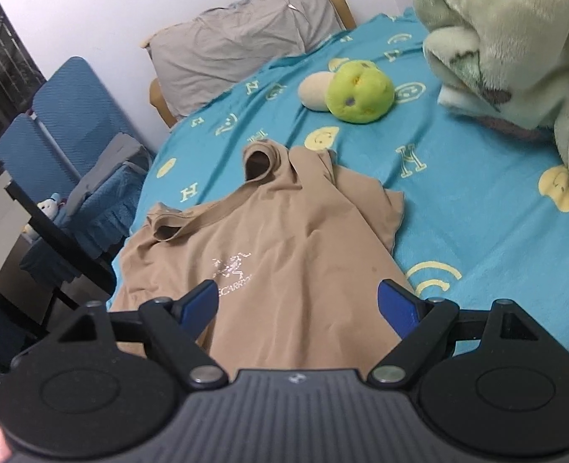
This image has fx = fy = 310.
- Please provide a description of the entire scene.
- A crumpled tan garment lies on a bed covered with a patterned turquoise sheet, with a black gripper with blue pads in the foreground. A grey pillow and a small yellow-green and beige object are near the far end of the bed, and a bunched pale green fabric is at the upper right. Blue seating is visible beside the bed on the left.
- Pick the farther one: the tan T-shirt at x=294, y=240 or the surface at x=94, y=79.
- The surface at x=94, y=79
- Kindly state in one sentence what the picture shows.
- The picture shows a black gripper with blue pads positioned over a rumpled tan garment on a turquoise bed.
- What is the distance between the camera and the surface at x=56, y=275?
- ~115.8 centimeters
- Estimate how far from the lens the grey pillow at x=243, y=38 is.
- ~89.4 centimeters
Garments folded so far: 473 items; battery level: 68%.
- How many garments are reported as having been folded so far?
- 473 items
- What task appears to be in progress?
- The gripper appears to be handling or preparing to fold a tan garment.
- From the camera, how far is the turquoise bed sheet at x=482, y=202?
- ~29.7 centimeters
